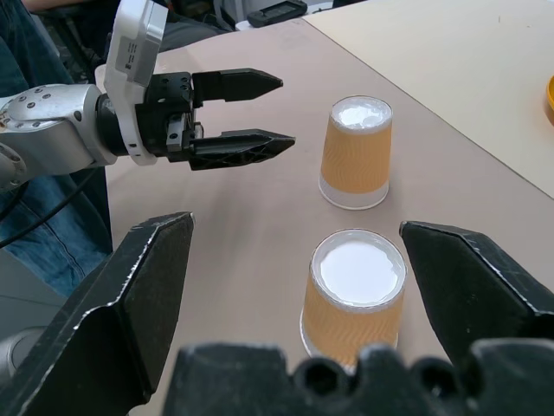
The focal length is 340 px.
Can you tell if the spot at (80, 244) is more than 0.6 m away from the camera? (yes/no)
Yes.
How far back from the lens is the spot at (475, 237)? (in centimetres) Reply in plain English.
The spot at (475, 237) has a depth from the camera of 7.7 cm.
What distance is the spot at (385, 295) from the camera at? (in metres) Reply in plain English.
In camera coordinates, the spot at (385, 295) has a depth of 0.182 m.
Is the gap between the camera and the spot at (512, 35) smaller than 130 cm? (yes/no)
Yes.
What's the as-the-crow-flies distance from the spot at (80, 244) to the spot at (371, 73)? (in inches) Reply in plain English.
The real-world distance between the spot at (80, 244) and the spot at (371, 73) is approximately 30.9 in.
